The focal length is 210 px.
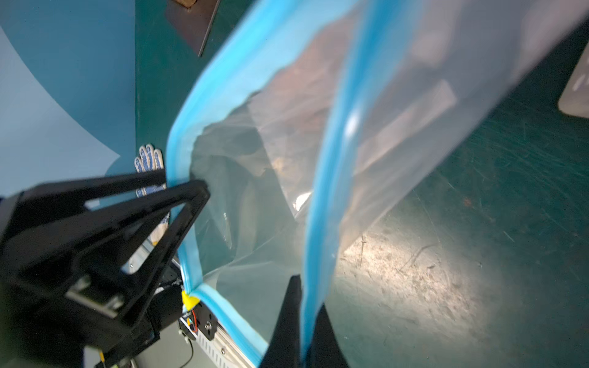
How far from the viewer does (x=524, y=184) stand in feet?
0.513

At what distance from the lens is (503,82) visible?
15.7cm

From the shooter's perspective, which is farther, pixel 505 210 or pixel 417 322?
pixel 417 322

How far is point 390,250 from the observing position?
0.213 m

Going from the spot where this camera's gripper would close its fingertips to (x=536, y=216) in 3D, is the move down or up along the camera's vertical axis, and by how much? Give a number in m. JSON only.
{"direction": "up", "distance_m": 0.020}

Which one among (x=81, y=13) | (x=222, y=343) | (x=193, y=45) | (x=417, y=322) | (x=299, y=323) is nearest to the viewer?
(x=299, y=323)

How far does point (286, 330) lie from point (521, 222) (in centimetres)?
20.0

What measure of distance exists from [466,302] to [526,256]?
5.9cm

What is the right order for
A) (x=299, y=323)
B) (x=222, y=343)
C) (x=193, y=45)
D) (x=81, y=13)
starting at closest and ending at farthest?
(x=299, y=323)
(x=193, y=45)
(x=222, y=343)
(x=81, y=13)

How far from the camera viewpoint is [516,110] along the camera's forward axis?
15.5cm

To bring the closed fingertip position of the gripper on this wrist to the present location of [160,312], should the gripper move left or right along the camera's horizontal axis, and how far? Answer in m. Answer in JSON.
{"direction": "left", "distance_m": 0.253}

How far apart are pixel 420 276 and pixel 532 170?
0.390ft

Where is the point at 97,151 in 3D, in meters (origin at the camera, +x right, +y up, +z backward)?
(-0.512, 0.053, -0.534)

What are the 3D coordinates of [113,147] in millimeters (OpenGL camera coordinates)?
(-488, 65, -556)

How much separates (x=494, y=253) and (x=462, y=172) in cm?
6.6

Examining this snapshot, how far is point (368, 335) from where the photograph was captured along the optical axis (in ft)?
0.768

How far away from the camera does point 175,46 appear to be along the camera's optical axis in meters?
0.400

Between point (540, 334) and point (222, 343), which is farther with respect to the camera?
point (222, 343)

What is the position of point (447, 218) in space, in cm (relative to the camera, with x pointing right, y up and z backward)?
(13.7, -3.8, -18.4)

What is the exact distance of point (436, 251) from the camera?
19.1 cm

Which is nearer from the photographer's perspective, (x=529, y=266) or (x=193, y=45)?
(x=529, y=266)

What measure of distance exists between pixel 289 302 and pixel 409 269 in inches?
6.93

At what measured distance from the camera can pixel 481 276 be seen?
0.175m

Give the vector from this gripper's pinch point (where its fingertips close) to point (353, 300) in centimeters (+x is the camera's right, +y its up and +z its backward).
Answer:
(6.8, -8.8, -14.5)

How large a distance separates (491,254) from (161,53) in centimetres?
59.4

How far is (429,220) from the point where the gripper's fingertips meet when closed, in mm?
158

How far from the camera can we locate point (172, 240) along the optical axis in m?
0.134
